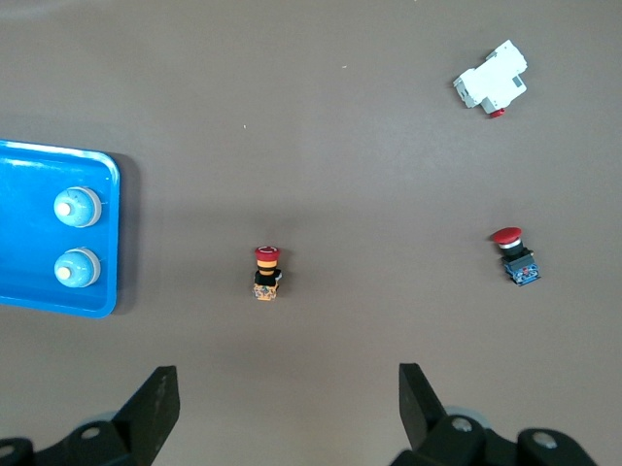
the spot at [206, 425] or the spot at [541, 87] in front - the spot at [541, 87]
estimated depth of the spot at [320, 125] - 0.547 m
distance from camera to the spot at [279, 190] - 0.567 m
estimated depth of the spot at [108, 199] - 0.594 m
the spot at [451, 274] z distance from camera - 0.563 m
